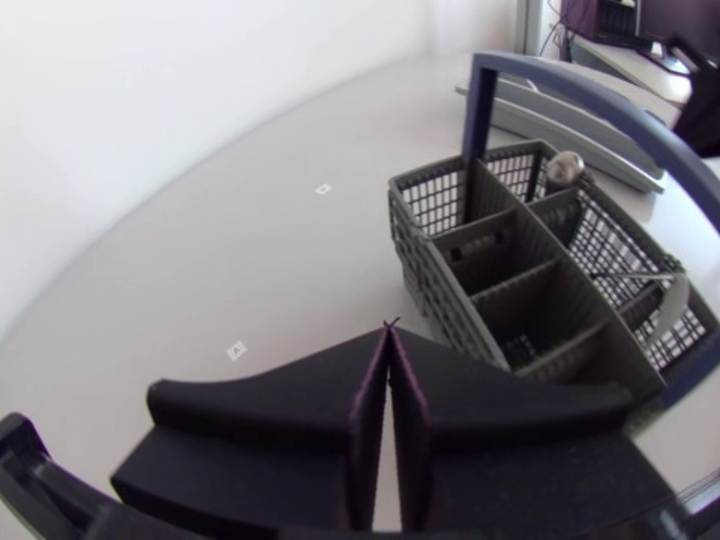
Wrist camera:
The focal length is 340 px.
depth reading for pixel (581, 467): 1.3 inches
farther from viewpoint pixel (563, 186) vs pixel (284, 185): pixel (284, 185)
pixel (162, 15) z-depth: 13.9 inches
